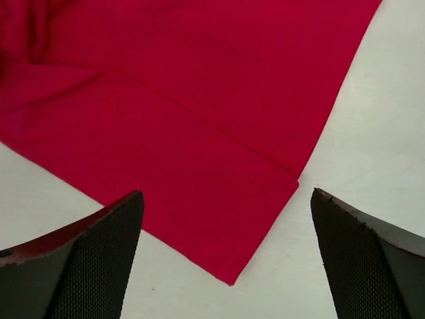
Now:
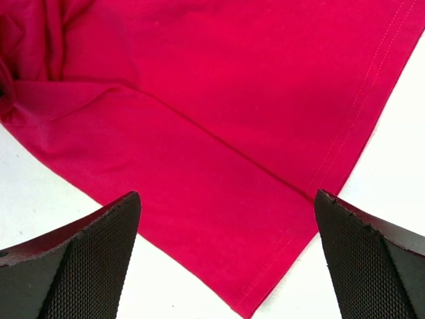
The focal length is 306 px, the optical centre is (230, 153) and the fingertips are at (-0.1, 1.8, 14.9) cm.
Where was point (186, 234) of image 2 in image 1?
[171, 212]
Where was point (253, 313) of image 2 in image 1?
[236, 278]
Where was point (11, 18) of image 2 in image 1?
out of view
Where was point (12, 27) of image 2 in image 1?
out of view
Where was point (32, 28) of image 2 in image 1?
[17, 10]
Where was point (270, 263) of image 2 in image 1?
[250, 231]
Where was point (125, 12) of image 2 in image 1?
[116, 4]
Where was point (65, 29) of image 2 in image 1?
[49, 17]
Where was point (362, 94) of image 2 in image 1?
[322, 84]
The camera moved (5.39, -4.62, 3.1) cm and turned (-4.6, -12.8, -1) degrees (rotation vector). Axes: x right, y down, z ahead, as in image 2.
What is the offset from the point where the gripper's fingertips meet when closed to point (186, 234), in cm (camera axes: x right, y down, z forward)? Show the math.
Match in image 1: (171, 212)
Lens distortion: small
Corrected for the turn = (171, 212) rotated by (4.6, 12.8, 1) degrees = (240, 186)
Parallax in x = 240 - 186 = 54 px
Pixels from centre = 240 - 230 = 10 px
Depth = (focal length * move right - pixels from centre * move ahead) / parallax = (306 * 5.39 - 10 * 3.1) / 54 = (1649.34 - 31) / 54 = 1618.34 / 54 = 30.0 cm
Right of the camera = (x - centre x) * depth / focal length = (186 - 230) * 30.0 / 306 = -4.3 cm
Down from the camera = (y - centre y) * depth / focal length = (234 - 153) * 30.0 / 306 = 7.9 cm
From the fingertips = (right, down, depth) - fingertips = (-4.3, 7.9, 30.0) - (-0.1, 1.8, 14.9) = (-4.2, 6.1, 15.1) cm
Between the fingers? no
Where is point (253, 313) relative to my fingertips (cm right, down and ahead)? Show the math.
Match in image 1: (236, 278)
Lens distortion: small
Corrected for the turn = (236, 278) rotated by (4.6, 12.8, 1) degrees = (303, 254)
Parallax in y = 254 - 313 = -59 px
Pixels from centre = 254 - 153 = 101 px
Depth = (focal length * move down - pixels from centre * move ahead) / parallax = (306 * (-4.62) - 101 * 3.1) / (-59) = (-1413.72 - 313.1) / (-59) = -1726.82 / (-59) = 29.3 cm
Right of the camera = (x - centre x) * depth / focal length = (253 - 230) * 29.3 / 306 = 2.2 cm
Down from the camera = (y - centre y) * depth / focal length = (313 - 153) * 29.3 / 306 = 15.3 cm
From the fingertips = (right, down, depth) - fingertips = (2.2, 15.3, 29.3) - (-0.1, 1.8, 14.9) = (2.3, 13.5, 14.4) cm
Between the fingers? no
